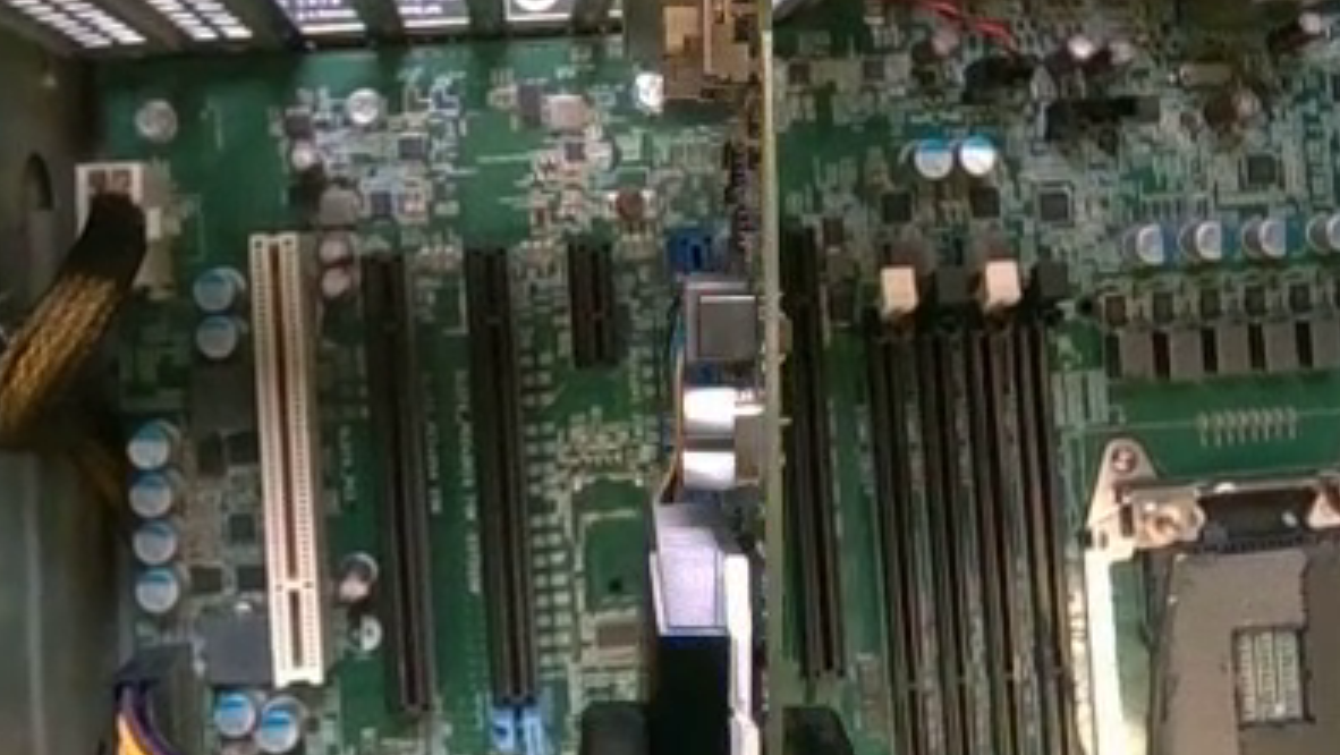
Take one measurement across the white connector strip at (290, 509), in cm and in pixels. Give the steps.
True size ≈ 8.5 cm
Edge pixels: (279, 232), (297, 681)
Size in the image = √((297 - 279)² + (681 - 232)²) = 449 px
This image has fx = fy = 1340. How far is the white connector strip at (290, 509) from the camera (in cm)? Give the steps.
Depth = focal length × true size / size in the image = 1340 × 8.5 / 449 = 25.4 cm
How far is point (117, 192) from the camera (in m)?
0.246
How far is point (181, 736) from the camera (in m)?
0.248
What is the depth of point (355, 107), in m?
0.274
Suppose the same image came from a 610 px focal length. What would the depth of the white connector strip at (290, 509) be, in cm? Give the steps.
Depth = focal length × true size / size in the image = 610 × 8.5 / 449 = 11.5 cm
